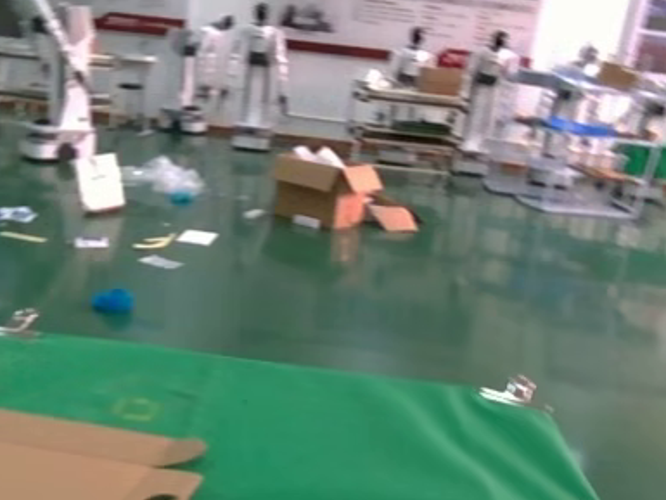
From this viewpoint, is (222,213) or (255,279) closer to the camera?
(255,279)

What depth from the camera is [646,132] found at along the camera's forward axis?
576.8 cm

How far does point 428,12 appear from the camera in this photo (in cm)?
634.3

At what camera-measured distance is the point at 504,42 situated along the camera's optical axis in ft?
20.519

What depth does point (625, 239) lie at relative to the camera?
197.95 inches

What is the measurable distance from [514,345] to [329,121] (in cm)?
401.4

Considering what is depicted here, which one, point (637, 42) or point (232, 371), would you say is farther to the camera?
point (637, 42)

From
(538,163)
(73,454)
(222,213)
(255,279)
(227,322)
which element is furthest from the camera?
(538,163)

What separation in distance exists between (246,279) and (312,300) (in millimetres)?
366

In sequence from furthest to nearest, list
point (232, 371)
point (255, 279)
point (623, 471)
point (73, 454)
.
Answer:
point (255, 279) → point (623, 471) → point (232, 371) → point (73, 454)

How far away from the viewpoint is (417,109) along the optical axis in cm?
636.3

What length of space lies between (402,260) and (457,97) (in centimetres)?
263.6

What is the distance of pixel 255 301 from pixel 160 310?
1.487 ft

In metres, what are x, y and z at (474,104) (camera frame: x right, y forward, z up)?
(1.259, 6.288, 1.294)

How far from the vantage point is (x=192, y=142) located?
6364 mm

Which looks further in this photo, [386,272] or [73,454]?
[386,272]

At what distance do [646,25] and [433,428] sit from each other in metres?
6.428

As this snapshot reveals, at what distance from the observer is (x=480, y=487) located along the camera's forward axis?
0.597 metres

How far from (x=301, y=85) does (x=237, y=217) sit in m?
2.577

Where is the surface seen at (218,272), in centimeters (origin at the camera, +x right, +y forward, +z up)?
(-57.6, 337.8, -11.5)

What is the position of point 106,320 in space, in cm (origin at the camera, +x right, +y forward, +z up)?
(-91.1, 265.1, -28.5)

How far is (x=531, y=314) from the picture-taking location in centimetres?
341.0

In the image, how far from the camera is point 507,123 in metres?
6.363
